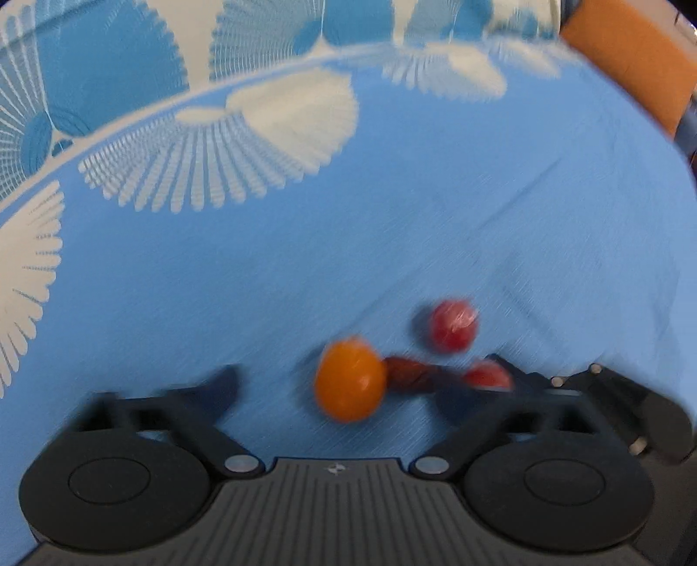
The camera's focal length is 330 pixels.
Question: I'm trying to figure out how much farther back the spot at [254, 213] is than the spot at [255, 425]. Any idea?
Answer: Around 6 cm.

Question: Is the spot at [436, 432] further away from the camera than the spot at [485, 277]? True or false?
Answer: False.

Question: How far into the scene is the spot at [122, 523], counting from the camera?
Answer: Around 3 cm.

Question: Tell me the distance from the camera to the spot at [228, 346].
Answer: Around 17 cm.

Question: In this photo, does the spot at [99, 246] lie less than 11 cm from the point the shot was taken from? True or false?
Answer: False.

